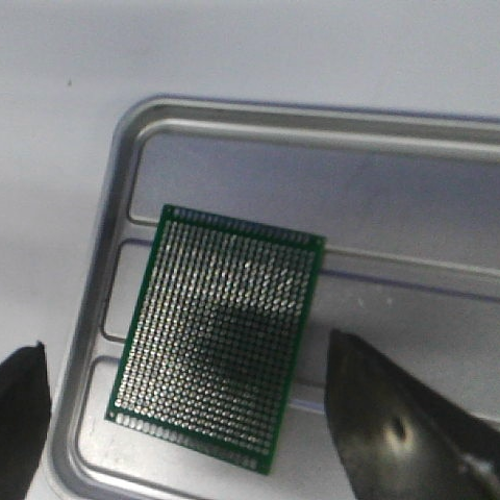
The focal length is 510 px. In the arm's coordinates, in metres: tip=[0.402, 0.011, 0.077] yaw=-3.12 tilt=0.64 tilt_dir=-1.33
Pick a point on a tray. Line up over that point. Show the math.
Tray: at (407, 195)
Where the gripper would land: (219, 378)
Error right in the picture ≈ 0.067 m
Error up in the picture ≈ 0.059 m
Picture right, in the arm's axes = (cos(yaw), sin(yaw)) = (cos(-3.12), sin(-3.12)) = (-1.000, -0.022)
Picture up, in the arm's axes = (-sin(yaw), cos(yaw)) = (0.022, -1.000)
Move = error right × picture right + error up × picture up = 0.067 × (-1.000, -0.022) + 0.059 × (0.022, -1.000) = (-0.066, -0.060) m
New position = tip + move = (0.402, 0.011) + (-0.066, -0.060) = (0.336, -0.049) m
Distance to move = √((-0.066)² + (-0.060)²) = 0.089 m
Lined up before the move (within 0.02 m)? 0.089 ≥ 0.02, so no
